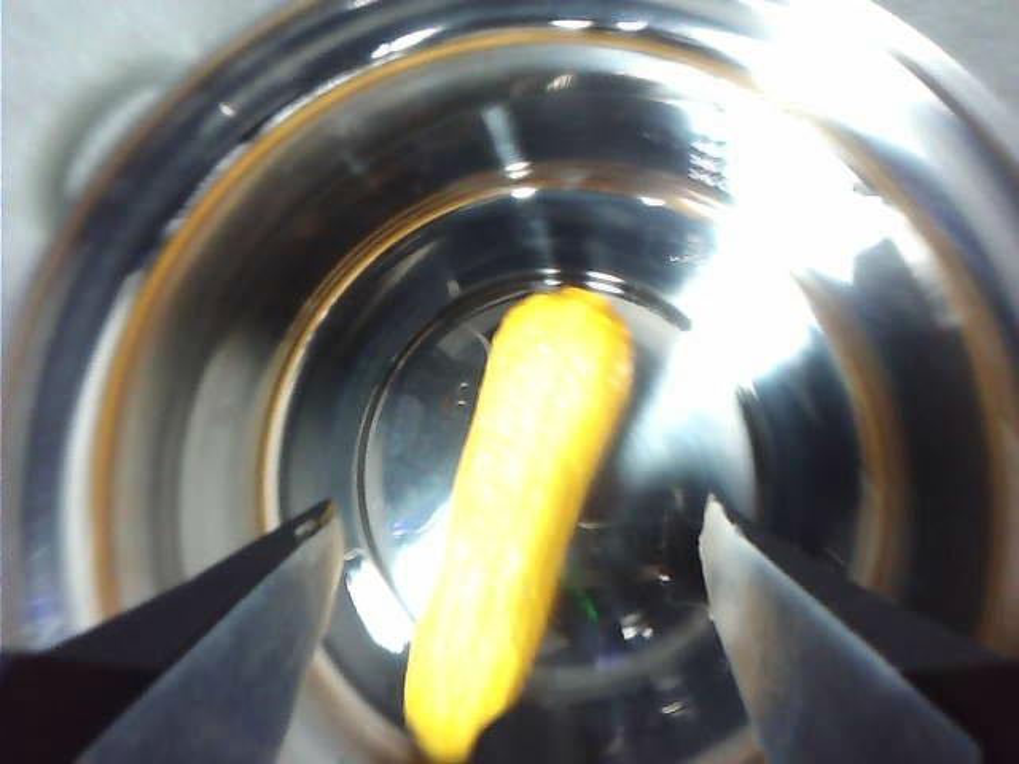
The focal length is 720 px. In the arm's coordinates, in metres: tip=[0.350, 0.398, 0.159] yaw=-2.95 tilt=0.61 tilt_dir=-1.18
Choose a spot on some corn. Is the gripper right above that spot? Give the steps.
Corn: at (558, 381)
Spot straight below the gripper: (546, 526)
Offset right in the image ≈ 0.003 m
Offset up in the image ≈ 0.037 m
Image right, in the arm's axes = (cos(yaw), sin(yaw)) = (cos(-2.95), sin(-2.95)) = (-0.982, -0.190)
Image up, in the arm's axes = (-sin(yaw), cos(yaw)) = (0.190, -0.982)
Move = offset right · image right + offset up · image up = 0.003 · (-0.982, -0.190) + 0.037 · (0.190, -0.982) = (0.004, -0.037) m
Goal = tip + move = (0.350, 0.398) + (0.004, -0.037) = (0.354, 0.361) m
Distance to move = √(0.004² + (-0.037)²) = 0.037 m
Lined up (within 0.02 m)? 0.037 ≥ 0.02, so no
